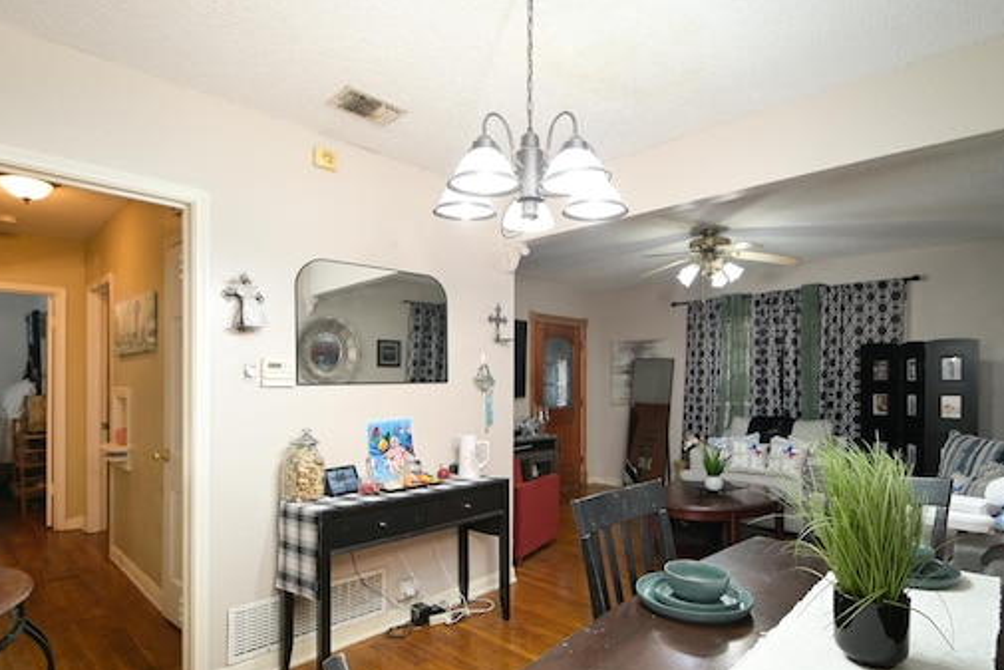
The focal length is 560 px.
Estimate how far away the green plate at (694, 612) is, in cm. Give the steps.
Opposite edges: (635, 591), (752, 607)
Physical span ~ 27.6 cm
Apparent span = sqrt((752 - 635)**2 + (607 - 591)**2) = 118 px
Depth = focal length * physical span / apparent span = 560 * 27.6 / 118 = 131.0 cm
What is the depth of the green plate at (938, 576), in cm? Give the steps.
Opposite edges: (912, 573), (961, 578)
Physical span ~ 13.1 cm
Apparent span = sqrt((961 - 912)**2 + (578 - 573)**2) = 49 px
Depth = focal length * physical span / apparent span = 560 * 13.1 / 49 = 149.7 cm
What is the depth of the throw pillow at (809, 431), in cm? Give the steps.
Opposite edges: (791, 432), (833, 432)
Physical span ~ 37.7 cm
Apparent span = 833 - 791 = 42 px
Depth = focal length * physical span / apparent span = 560 * 37.7 / 42 = 502.7 cm
